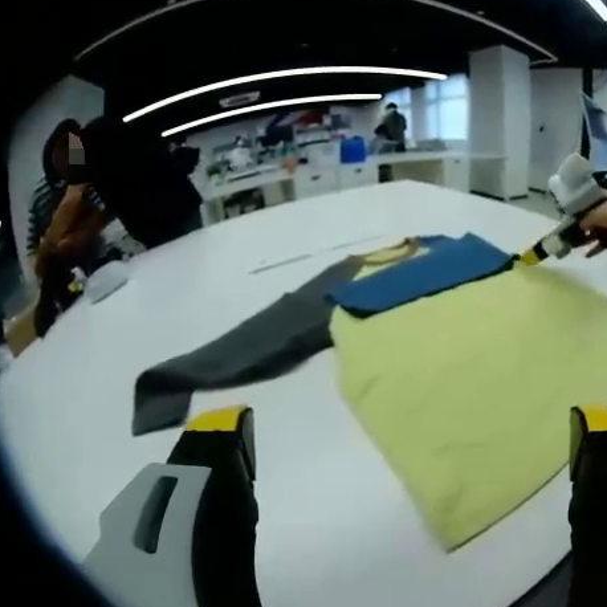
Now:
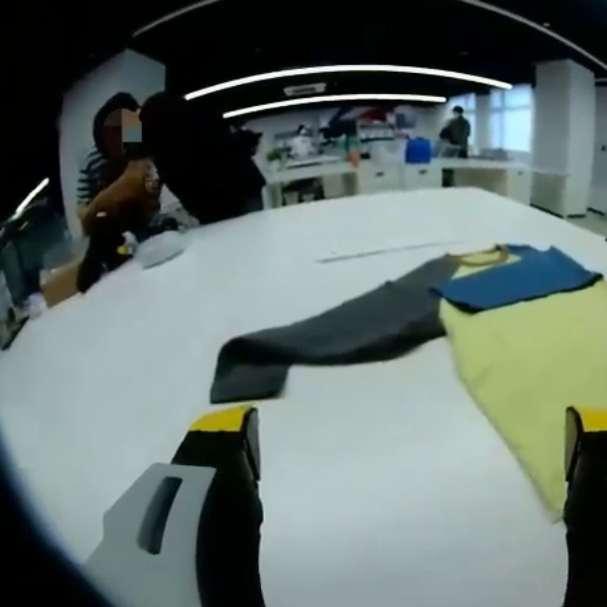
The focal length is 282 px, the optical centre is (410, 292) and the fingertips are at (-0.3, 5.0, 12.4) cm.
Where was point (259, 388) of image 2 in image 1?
[168, 417]
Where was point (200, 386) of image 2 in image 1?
[124, 420]
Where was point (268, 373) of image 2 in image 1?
[175, 401]
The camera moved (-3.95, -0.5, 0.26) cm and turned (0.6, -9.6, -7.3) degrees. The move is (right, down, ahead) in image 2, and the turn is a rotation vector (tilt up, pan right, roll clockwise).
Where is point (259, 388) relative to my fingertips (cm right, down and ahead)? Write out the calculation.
Same point in image 1: (168, 417)
Lens distortion: too large to triangulate
Estimated depth ≈ 24.0 cm
Right of the camera ≈ -15.1 cm
Down from the camera ≈ 9.7 cm
From the fingertips = (right, down, depth) - fingertips = (-15.1, 9.7, 24.0) - (-0.3, 5.0, 12.4) = (-14.8, 4.7, 11.6) cm
Between the fingers? no
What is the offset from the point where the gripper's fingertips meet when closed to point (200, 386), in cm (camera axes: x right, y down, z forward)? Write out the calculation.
Same point in image 1: (124, 420)
Lens distortion: too large to triangulate
Estimated depth ≈ 23.2 cm
Right of the camera ≈ -23.0 cm
Down from the camera ≈ 10.3 cm
From the fingertips = (right, down, depth) - fingertips = (-23.0, 10.3, 23.2) - (-0.3, 5.0, 12.4) = (-22.7, 5.3, 10.8) cm
Between the fingers? no
